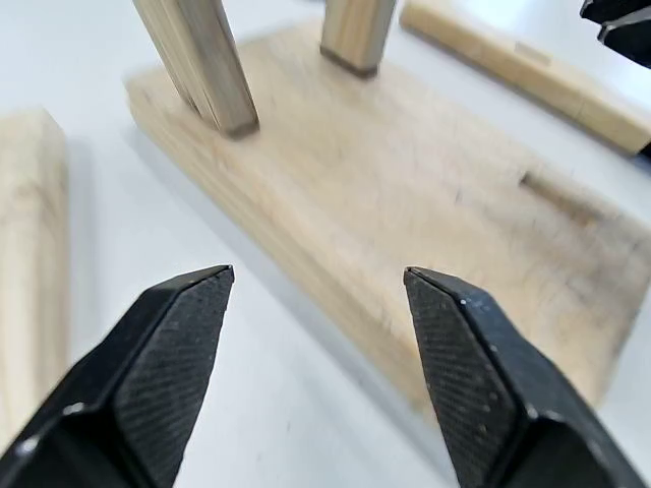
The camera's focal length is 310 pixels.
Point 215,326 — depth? 0.085 meters
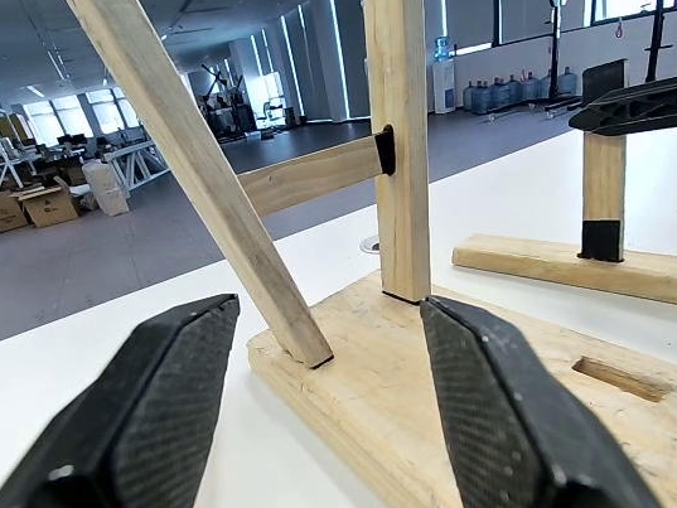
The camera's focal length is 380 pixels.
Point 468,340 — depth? 0.070 meters
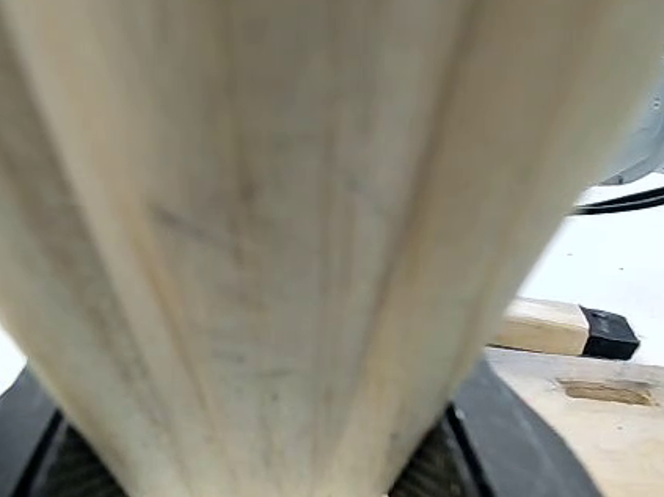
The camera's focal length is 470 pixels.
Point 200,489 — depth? 0.065 meters
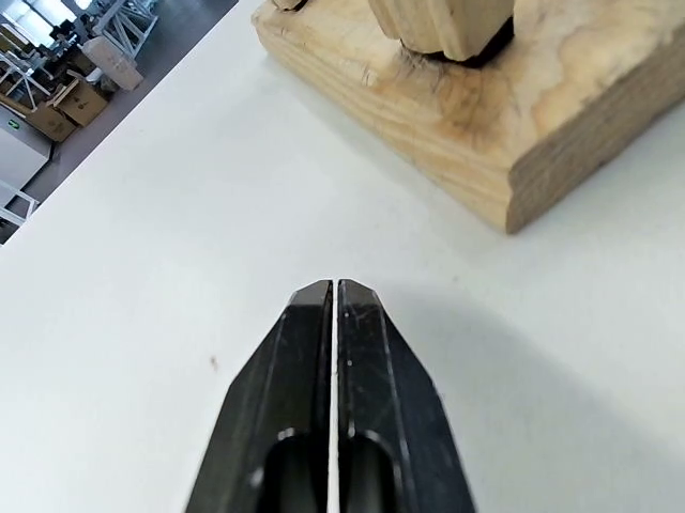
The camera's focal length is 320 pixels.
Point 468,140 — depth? 0.092 meters
